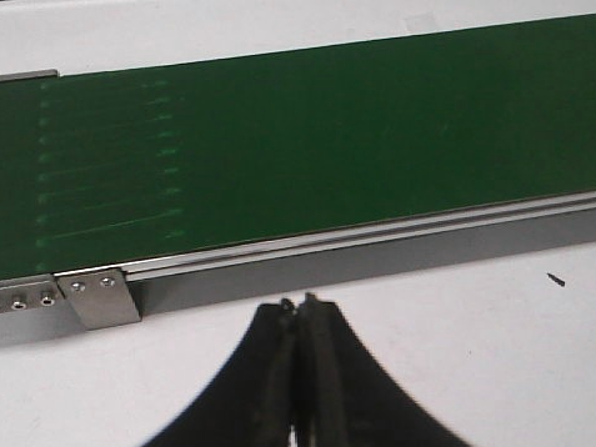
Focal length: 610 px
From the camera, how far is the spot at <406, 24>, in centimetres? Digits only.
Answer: 55
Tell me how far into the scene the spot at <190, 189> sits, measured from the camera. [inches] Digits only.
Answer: 14
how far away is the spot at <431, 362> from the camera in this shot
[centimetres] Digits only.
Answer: 39
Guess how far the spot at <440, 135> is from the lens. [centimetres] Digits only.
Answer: 39
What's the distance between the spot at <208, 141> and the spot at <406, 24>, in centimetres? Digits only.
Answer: 26
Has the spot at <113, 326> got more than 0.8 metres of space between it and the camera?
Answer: no
